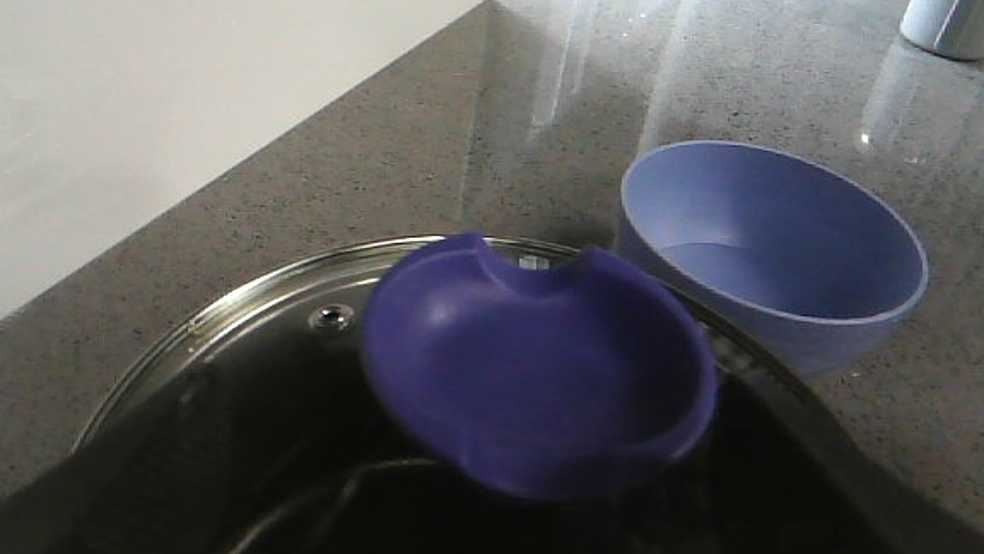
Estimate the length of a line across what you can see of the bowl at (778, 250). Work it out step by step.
True size ≈ 15.5 cm
Opposite edges: (644, 155), (895, 324)
Apparent size = sqrt((895 - 644)^2 + (324 - 155)^2) = 303 px
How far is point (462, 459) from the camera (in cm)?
13.3
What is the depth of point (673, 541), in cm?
19.1
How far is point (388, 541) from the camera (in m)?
0.228
